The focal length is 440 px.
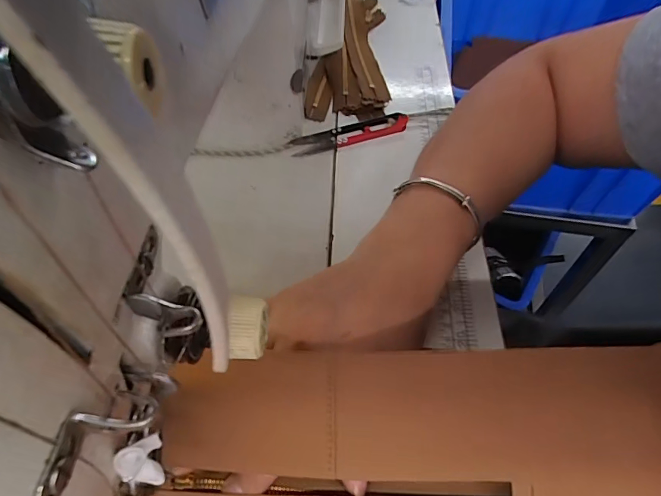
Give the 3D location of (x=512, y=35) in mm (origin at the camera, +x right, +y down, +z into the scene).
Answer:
(409, -478, 1003)

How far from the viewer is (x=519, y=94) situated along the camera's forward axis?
0.317 metres

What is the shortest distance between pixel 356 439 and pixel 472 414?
5.6cm

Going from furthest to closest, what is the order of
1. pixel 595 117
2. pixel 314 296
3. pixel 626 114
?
pixel 595 117 > pixel 626 114 > pixel 314 296

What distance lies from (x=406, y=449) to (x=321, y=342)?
0.064m

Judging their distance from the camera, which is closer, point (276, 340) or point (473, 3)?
point (276, 340)

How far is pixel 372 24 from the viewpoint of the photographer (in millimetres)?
499

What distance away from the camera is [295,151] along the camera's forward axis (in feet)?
1.252

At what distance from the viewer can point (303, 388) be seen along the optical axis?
0.670 ft

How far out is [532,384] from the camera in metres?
0.200

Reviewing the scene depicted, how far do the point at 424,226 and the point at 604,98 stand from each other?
0.575 ft

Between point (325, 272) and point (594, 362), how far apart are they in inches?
5.64

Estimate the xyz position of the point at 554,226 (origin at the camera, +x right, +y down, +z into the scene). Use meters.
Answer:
(0.361, -0.034, 0.702)

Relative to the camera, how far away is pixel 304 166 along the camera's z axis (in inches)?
14.73

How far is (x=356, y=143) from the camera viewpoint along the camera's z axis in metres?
0.384

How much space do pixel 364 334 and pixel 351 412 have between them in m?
0.038

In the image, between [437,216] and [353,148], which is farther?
[353,148]

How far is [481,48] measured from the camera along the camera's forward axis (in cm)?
96.3

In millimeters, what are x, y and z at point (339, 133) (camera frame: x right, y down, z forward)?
(8, -100, 390)

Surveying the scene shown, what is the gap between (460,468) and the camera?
0.198 meters

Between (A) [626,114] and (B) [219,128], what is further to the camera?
(B) [219,128]

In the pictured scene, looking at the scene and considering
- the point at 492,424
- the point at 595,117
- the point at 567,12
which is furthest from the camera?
the point at 567,12

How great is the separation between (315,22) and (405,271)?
0.326 m
